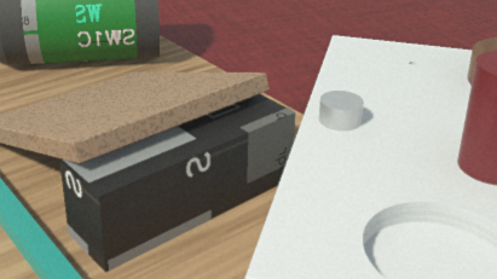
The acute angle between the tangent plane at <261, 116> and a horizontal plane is 0°.
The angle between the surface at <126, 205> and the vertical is 0°.
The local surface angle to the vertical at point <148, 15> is 15°.
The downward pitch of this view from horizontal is 31°.
